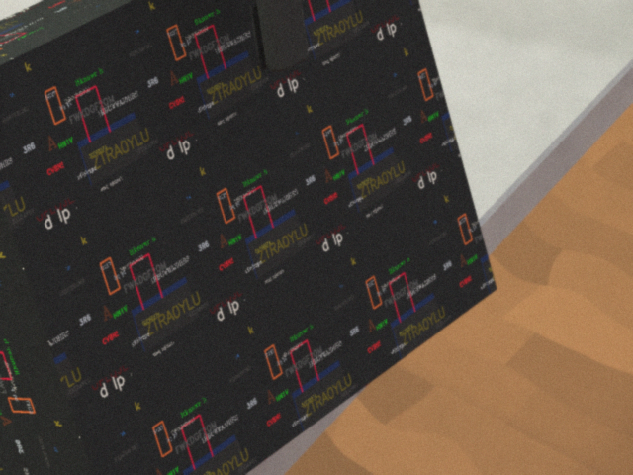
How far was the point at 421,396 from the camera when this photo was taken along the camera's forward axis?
5.788ft

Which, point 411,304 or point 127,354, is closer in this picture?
point 127,354

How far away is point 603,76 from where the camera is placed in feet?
3.47

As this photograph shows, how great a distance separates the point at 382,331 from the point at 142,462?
128 mm

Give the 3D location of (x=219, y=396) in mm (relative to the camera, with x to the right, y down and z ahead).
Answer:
(-33, 54, 795)

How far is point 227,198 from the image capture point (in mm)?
800

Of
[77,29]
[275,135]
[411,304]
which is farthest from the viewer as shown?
[411,304]

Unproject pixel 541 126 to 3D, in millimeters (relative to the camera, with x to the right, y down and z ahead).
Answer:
(99, -49, 1035)

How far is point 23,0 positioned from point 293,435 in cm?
34.6

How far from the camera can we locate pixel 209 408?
79.2 cm

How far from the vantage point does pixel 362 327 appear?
851 millimetres

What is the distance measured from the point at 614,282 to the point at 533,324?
80 mm

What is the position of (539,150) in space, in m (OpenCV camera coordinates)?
(0.097, -0.038, 1.024)

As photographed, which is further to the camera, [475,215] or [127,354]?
[475,215]

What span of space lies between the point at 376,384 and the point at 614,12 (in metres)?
0.72

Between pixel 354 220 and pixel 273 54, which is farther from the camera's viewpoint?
pixel 354 220

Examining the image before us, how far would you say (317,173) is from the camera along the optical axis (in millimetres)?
834

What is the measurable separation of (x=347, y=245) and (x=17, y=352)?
147mm

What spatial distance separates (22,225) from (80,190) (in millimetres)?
27

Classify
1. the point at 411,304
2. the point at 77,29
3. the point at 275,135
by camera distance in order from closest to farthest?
the point at 77,29 → the point at 275,135 → the point at 411,304

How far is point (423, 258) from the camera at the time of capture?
878 millimetres

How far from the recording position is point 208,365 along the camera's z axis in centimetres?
79.2

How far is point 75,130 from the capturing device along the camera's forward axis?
2.453ft
